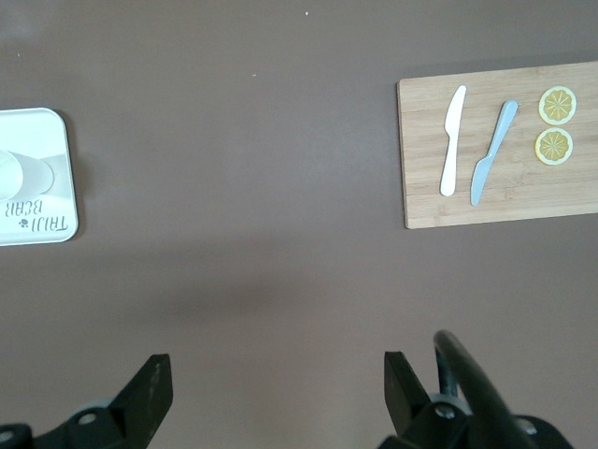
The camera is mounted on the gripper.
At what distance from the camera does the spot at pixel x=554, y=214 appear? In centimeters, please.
around 58.8 cm
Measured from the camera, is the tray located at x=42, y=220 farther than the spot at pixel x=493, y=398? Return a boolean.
true
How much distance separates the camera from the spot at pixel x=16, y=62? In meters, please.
around 0.584 m
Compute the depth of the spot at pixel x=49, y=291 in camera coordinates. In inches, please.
around 24.5 in
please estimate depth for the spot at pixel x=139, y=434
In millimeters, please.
around 120 mm
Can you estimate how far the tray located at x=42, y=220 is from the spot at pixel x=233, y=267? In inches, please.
around 13.1 in
